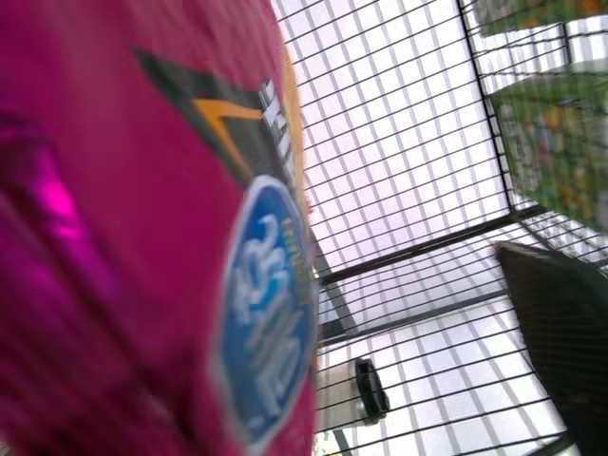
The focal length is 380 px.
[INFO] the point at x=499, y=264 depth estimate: 9 centimetres
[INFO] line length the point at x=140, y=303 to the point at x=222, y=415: 4 centimetres
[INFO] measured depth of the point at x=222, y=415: 8 centimetres
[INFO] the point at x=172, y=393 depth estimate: 7 centimetres
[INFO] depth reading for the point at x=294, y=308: 11 centimetres
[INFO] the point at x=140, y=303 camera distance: 6 centimetres
